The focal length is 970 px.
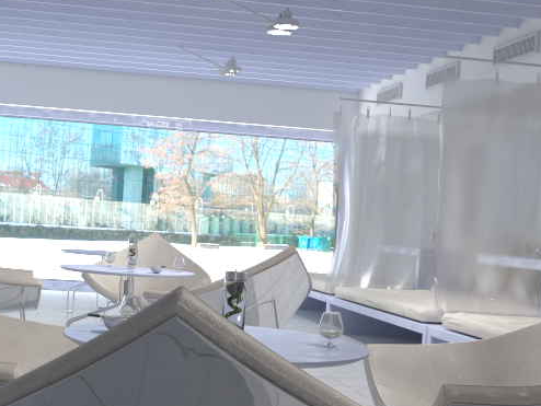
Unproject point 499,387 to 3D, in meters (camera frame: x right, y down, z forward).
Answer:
(0.59, 0.48, 2.53)

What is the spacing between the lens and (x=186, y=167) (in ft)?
41.3

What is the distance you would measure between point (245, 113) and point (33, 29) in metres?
2.96

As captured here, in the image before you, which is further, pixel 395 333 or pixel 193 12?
pixel 395 333

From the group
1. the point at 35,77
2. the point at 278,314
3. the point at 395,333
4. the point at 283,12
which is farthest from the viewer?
the point at 35,77

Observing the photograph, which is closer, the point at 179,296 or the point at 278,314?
the point at 179,296

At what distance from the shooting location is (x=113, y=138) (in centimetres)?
1239

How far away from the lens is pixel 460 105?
612cm

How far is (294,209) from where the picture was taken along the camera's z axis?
508 inches

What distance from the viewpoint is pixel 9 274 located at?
6.16m

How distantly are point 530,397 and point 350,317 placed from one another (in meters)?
5.71

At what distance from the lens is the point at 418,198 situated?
839 cm

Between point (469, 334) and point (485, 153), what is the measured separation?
1.24m

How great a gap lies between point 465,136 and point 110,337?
5.09 metres

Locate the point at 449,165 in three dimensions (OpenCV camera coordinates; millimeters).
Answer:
(1099, -227, 6097)

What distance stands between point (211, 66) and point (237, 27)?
6.90 feet

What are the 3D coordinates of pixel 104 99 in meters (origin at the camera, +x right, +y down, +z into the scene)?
(-1.82, -1.14, 10.61)

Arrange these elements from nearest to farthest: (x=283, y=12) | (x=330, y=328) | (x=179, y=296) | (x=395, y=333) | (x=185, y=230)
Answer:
(x=179, y=296)
(x=330, y=328)
(x=283, y=12)
(x=395, y=333)
(x=185, y=230)

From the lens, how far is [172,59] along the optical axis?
970 centimetres

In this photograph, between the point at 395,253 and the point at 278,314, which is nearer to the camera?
the point at 278,314

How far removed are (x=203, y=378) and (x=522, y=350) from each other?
220 cm

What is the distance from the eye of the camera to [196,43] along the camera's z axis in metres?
9.04

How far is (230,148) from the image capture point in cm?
1272
